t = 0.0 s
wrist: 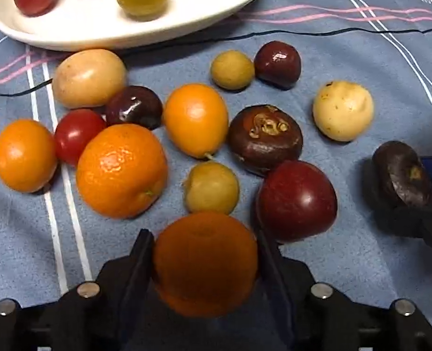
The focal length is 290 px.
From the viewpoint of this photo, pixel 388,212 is 131 mm away.
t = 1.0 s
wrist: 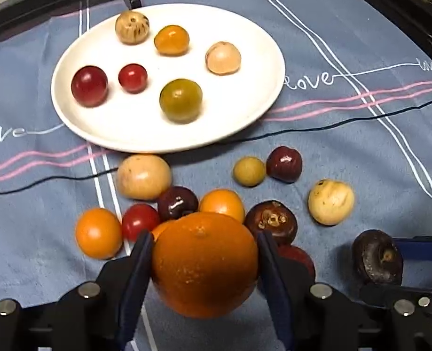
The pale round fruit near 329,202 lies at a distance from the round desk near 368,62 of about 250 mm.
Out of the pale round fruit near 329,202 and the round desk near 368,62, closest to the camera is the pale round fruit.
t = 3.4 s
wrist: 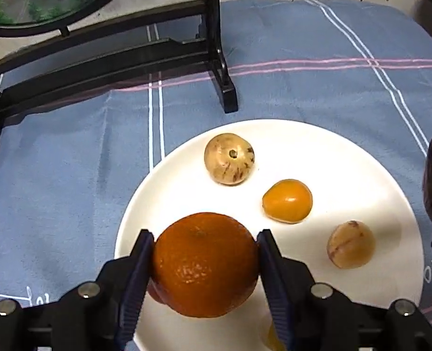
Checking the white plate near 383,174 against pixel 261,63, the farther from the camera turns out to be pixel 261,63.
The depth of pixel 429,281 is 206 mm.
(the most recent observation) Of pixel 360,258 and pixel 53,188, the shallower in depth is pixel 360,258.
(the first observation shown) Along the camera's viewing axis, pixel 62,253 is 128 mm out.
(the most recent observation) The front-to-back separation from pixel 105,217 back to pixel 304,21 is 147 mm.
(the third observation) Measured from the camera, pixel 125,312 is 73 mm away.
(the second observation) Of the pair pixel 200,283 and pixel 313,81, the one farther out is pixel 313,81.
